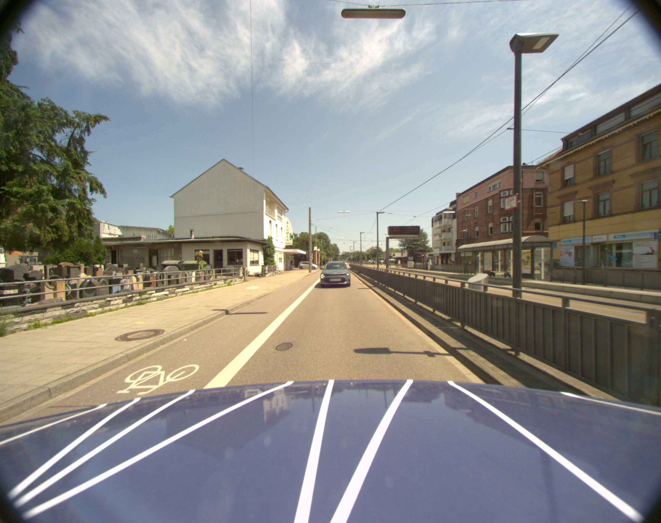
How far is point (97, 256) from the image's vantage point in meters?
17.3

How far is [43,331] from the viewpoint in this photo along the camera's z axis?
5153 mm

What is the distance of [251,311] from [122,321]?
340cm

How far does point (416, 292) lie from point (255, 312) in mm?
5377

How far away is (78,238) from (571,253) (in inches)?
1426

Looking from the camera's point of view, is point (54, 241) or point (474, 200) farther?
point (474, 200)

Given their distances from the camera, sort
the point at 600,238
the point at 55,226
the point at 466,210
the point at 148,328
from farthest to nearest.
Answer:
the point at 466,210 > the point at 600,238 > the point at 55,226 > the point at 148,328

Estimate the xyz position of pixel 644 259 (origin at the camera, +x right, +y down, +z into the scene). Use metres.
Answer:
(23.86, -0.37, 17.72)

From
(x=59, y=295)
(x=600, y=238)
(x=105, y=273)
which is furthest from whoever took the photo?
(x=600, y=238)

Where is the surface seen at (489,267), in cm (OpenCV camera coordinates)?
(1430, 33, 2101)

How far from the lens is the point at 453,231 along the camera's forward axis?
47.4m

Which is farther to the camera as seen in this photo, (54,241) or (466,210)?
(466,210)

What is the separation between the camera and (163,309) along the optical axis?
7.68 metres

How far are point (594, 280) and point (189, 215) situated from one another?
36951 mm

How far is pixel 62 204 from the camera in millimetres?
7425

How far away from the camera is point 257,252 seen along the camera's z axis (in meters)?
24.5

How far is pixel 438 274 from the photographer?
2665 centimetres

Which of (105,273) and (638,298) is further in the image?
(105,273)

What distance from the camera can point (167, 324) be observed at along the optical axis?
6143 mm

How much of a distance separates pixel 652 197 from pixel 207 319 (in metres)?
30.9

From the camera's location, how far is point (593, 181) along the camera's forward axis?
2137 centimetres

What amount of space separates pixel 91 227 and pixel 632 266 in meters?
33.9

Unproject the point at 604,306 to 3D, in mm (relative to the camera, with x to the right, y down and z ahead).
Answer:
(10336, 1602, 8811)
